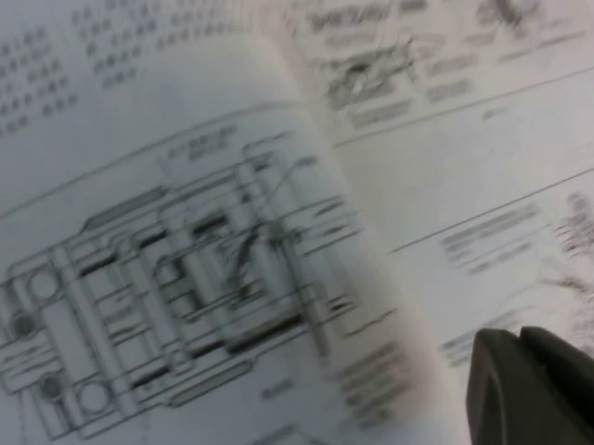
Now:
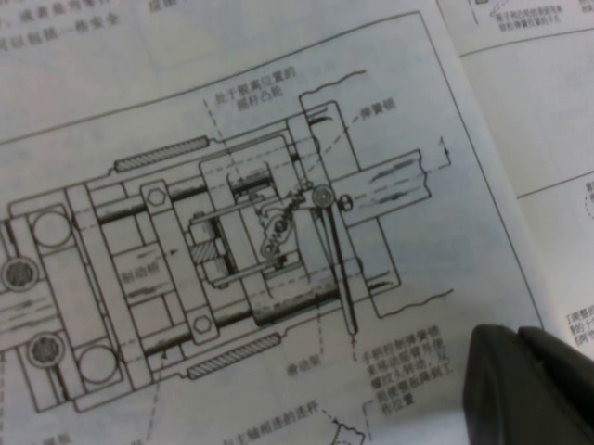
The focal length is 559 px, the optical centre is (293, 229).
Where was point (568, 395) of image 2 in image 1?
on the gripper
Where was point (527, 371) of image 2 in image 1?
on the gripper
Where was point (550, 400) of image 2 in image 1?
on the gripper
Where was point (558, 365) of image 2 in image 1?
on the gripper
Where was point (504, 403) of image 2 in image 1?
on the gripper
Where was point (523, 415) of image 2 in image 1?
on the gripper
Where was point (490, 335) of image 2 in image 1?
on the gripper
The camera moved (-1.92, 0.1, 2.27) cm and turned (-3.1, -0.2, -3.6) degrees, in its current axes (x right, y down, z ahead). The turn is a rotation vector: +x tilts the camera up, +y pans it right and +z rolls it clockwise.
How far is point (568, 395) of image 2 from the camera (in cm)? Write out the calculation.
Match in image 1: it moves with the camera, so can't triangulate
Depth ≈ 8.8 cm
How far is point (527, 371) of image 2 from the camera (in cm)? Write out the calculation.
Match in image 1: it moves with the camera, so can't triangulate
Depth ≈ 9.1 cm
